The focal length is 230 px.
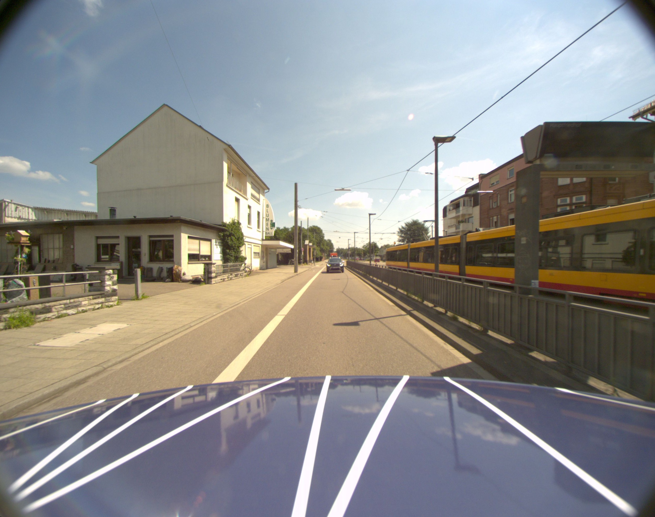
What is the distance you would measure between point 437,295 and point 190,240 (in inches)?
535

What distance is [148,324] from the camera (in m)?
5.81

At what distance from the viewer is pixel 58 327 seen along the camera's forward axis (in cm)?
522

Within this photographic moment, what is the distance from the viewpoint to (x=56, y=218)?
27.4 meters

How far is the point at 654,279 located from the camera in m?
6.29

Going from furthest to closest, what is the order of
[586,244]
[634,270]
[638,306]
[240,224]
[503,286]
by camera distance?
[240,224], [503,286], [586,244], [634,270], [638,306]

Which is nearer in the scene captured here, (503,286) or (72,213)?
(503,286)

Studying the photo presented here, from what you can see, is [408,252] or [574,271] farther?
[408,252]

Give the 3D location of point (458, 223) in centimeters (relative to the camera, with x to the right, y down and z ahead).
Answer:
(2441, -714, 4343)

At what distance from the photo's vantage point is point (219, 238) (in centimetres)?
1644

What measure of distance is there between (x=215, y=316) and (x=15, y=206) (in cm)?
3560

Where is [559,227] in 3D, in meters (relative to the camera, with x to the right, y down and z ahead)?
(8.97, -1.32, 8.94)

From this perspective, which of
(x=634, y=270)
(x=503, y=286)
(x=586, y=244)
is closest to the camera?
(x=634, y=270)

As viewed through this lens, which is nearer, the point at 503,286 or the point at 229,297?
the point at 229,297

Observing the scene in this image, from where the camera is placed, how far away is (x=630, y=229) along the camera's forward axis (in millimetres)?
6832

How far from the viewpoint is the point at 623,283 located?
6.91 meters

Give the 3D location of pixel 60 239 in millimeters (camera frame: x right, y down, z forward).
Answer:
(-16466, -1327, 14110)

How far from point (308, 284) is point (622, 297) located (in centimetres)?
1256

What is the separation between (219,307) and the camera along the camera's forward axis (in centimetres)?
779

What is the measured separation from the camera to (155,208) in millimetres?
18962

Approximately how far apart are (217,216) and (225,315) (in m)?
12.9

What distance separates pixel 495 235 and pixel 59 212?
43.5 metres

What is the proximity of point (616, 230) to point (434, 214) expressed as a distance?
6291 millimetres
